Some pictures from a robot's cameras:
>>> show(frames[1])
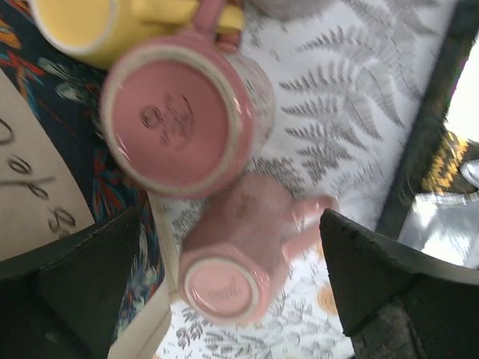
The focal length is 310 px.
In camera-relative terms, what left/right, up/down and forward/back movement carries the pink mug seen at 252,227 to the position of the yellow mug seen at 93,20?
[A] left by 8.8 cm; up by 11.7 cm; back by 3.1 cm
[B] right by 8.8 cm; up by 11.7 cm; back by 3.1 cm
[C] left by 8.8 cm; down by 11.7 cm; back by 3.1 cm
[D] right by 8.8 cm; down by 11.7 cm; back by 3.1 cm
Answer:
A
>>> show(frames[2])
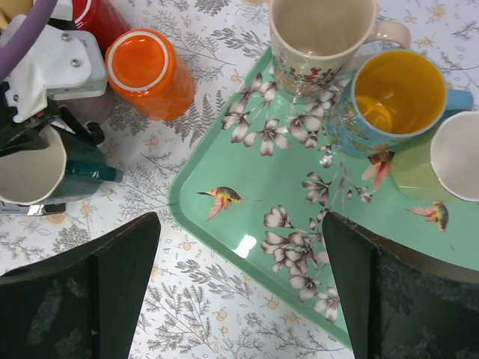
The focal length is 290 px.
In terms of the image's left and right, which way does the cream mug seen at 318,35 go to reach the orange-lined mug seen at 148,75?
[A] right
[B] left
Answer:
B
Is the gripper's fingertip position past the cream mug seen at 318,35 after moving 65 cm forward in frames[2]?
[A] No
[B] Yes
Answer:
B
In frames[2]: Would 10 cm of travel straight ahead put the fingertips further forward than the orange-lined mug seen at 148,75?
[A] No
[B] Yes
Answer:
A
